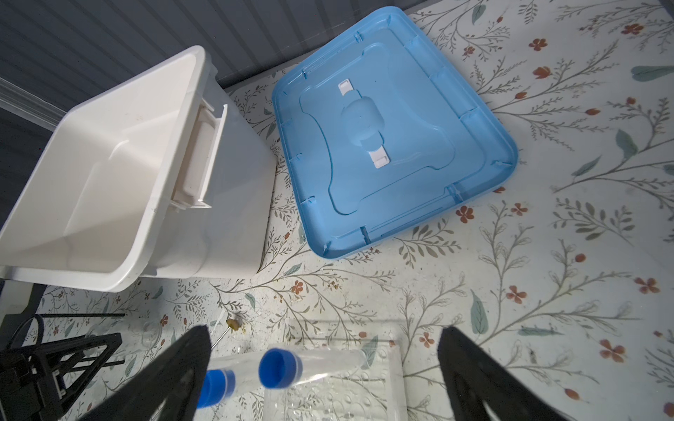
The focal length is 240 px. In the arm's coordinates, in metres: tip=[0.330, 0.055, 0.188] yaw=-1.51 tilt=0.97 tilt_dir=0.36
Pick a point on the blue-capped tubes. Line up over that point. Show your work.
Blue-capped tubes: at (279, 367)
Where the gripper would land: (390, 329)
Error right in the image ≈ -0.028 m
Error up in the image ≈ -0.012 m
Image right, in the arm's axes = (cos(yaw), sin(yaw)) = (cos(-1.51), sin(-1.51)) = (0.061, -0.998)
Image up, in the arm's axes = (-sin(yaw), cos(yaw)) = (0.998, 0.061)
Move = error right × image right + error up × image up = -0.028 × (0.061, -0.998) + (-0.012) × (0.998, 0.061) = (-0.014, 0.027) m
Target = tip + move = (0.330, 0.055) + (-0.014, 0.027) = (0.316, 0.082) m
Distance to move = √((-0.014)² + 0.027²) = 0.030 m
Lined up before moving (within 0.02 m)? 0.030 ≥ 0.02, so no
